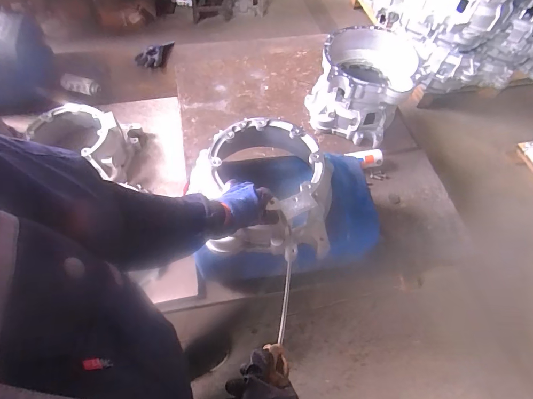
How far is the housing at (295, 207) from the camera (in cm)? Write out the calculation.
Opposite edges: (187, 190), (331, 190)
Real size ≈ 32.6 cm
Apparent size = 331 − 187 = 144 px
Focal length ≈ 320 px
Distance from the camera = focal length × real size / apparent size = 320 × 32.6 / 144 = 72.4 cm
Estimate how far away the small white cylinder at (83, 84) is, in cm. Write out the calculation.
Opposite edges: (60, 79), (101, 90)
Real size ≈ 16.8 cm
Apparent size = √((101 − 60)² + (90 − 79)²) = 42 px
Distance from the camera = focal length × real size / apparent size = 320 × 16.8 / 42 = 128.0 cm
